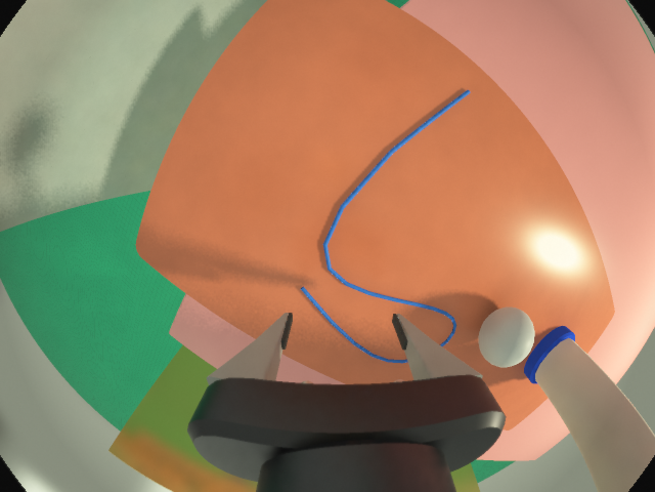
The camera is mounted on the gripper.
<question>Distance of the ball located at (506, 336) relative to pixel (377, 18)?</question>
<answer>Roughly 271 mm.</answer>
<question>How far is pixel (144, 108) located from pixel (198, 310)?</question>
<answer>Roughly 314 mm.</answer>
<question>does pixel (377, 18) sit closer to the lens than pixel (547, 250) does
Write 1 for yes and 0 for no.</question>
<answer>1</answer>
